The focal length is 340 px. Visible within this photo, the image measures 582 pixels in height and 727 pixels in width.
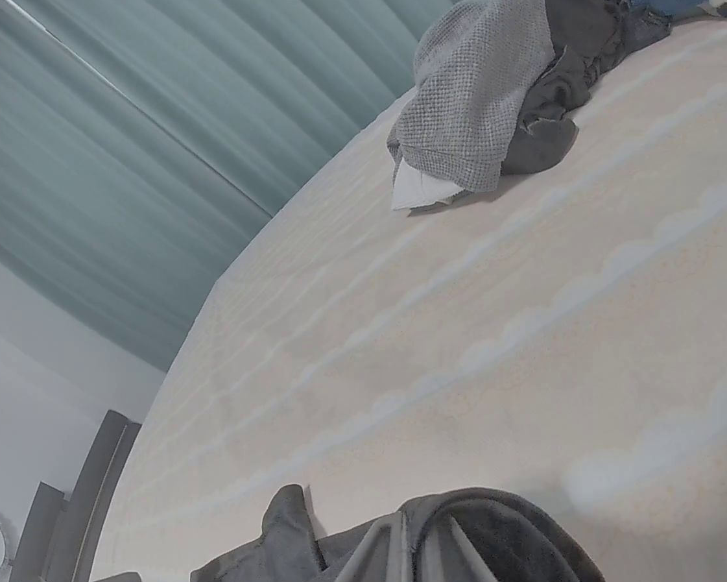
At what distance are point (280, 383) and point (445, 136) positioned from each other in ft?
0.824

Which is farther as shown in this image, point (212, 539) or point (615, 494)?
point (212, 539)

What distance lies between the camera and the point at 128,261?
184.3cm

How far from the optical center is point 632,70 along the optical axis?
0.212m

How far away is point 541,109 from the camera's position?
0.218 metres

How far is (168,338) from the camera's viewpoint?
7.304ft

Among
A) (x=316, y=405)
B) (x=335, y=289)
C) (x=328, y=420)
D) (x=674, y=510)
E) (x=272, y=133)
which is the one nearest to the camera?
(x=674, y=510)

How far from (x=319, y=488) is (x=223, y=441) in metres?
0.207

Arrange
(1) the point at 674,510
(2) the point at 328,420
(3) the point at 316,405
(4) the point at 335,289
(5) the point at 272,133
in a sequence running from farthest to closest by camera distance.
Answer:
(5) the point at 272,133 > (4) the point at 335,289 > (3) the point at 316,405 > (2) the point at 328,420 > (1) the point at 674,510

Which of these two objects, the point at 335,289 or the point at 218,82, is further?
the point at 218,82

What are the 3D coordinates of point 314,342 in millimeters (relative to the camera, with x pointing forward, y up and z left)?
(306, -46, 45)

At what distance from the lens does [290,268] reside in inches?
21.39

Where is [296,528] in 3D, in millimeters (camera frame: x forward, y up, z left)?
(157, -129, 40)

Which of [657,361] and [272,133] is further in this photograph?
[272,133]

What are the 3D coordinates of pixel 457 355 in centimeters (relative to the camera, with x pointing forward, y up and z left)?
(16.8, -3.3, -4.9)

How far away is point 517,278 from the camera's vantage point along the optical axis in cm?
17.0

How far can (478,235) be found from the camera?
0.730 feet

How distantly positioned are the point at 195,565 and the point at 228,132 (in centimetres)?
159.1

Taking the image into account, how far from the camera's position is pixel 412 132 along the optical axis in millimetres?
241

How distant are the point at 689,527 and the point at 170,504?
511 millimetres

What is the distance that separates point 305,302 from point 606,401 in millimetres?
333

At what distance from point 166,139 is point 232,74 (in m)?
0.442

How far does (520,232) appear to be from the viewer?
0.192 metres
